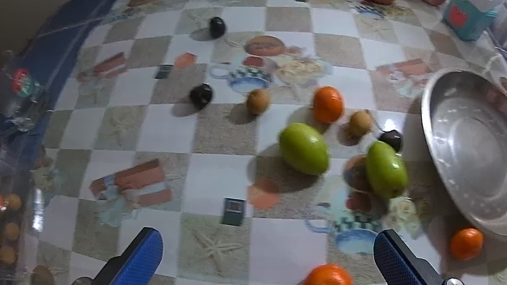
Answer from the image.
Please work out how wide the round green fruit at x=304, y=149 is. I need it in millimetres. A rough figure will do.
52
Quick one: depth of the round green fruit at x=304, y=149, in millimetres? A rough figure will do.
216
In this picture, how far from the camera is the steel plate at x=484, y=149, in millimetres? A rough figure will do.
247
